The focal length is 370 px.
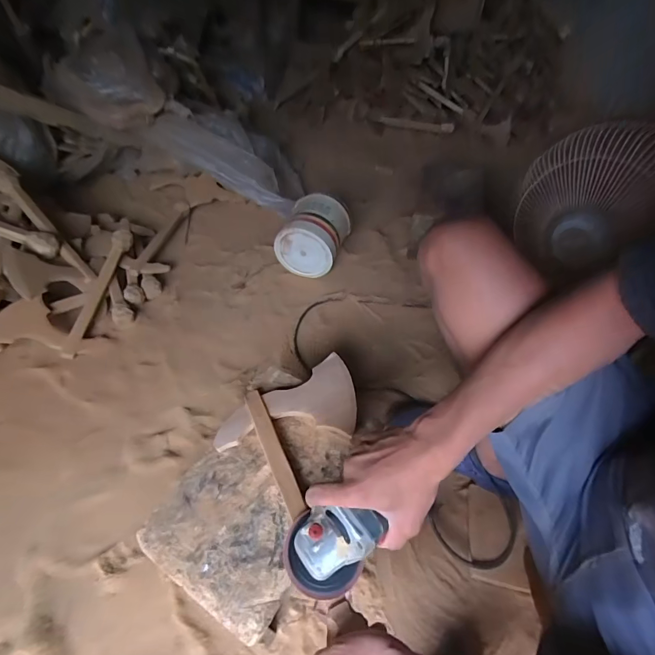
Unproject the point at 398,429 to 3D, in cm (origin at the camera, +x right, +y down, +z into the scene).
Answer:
(7.8, 11.2, 41.3)

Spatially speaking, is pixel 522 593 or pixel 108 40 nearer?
pixel 522 593

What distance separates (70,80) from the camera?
1.00 meters

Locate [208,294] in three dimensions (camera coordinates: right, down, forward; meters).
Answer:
(-0.342, -0.096, 1.074)

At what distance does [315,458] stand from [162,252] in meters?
0.88

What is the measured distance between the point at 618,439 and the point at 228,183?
1.19 m

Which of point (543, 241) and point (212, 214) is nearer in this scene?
point (543, 241)

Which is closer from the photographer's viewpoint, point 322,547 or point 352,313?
point 322,547

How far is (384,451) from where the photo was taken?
397 mm

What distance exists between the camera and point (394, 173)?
5.299 ft

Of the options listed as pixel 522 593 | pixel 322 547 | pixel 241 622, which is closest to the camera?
pixel 322 547

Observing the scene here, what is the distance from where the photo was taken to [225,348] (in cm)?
92.8

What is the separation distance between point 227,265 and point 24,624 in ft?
2.90

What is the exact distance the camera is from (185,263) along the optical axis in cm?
115.5

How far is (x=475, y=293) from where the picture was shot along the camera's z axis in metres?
0.43

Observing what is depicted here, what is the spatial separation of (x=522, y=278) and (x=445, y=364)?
527 mm

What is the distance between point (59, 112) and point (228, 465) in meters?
1.08

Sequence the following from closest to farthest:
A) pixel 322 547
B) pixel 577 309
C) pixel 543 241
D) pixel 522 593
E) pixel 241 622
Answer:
pixel 577 309
pixel 322 547
pixel 241 622
pixel 522 593
pixel 543 241

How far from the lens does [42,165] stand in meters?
1.17

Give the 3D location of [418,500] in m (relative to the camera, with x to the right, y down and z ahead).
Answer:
(0.091, 0.173, 0.378)

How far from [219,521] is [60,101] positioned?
4.048 ft

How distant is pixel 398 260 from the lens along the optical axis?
3.910 feet

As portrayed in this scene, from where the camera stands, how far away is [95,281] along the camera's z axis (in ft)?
3.18
